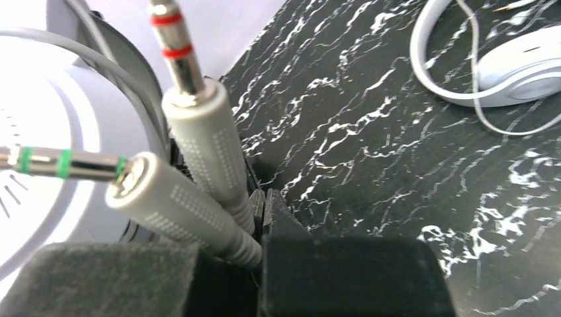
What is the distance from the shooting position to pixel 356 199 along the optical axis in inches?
16.83

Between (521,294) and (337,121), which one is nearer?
(521,294)

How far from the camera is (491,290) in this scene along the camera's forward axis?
0.303 m

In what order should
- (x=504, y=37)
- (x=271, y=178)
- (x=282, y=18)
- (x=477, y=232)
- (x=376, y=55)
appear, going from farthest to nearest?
(x=282, y=18)
(x=271, y=178)
(x=376, y=55)
(x=504, y=37)
(x=477, y=232)

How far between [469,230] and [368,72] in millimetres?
275

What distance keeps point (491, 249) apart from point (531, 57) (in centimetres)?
20.1

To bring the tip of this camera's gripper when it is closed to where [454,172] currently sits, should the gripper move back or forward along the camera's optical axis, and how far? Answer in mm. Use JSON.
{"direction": "forward", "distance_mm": 203}

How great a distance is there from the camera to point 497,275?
0.996 ft

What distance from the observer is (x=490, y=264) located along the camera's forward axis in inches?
12.15

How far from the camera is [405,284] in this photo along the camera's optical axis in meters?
0.031

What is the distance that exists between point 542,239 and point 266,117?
1.509 ft

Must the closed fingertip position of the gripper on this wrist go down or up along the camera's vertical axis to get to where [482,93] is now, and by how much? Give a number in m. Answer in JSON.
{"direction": "up", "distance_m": 0.092}

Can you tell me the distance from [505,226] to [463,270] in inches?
2.63

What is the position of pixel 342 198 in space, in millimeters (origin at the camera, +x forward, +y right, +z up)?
(443, 95, -57)

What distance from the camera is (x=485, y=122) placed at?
32.1 centimetres

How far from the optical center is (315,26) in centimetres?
57.3

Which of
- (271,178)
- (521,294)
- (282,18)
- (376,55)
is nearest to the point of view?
(521,294)

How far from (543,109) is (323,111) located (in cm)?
29.2

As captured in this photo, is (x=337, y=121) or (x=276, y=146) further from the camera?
(x=276, y=146)

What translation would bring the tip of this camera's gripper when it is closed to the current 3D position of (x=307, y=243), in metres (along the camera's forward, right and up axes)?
(-0.114, 0.011, 0.008)

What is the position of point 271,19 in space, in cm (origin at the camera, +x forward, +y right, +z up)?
(67.5, -2.2, 33.6)

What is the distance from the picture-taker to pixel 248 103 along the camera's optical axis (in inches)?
25.68

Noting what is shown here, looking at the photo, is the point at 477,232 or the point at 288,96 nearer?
the point at 477,232

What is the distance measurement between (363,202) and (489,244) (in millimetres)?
156

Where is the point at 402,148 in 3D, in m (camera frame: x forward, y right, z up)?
(0.402, 0.171, 0.019)

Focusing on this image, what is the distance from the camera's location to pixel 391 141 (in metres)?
0.414

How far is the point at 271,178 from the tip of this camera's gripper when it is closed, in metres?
0.401
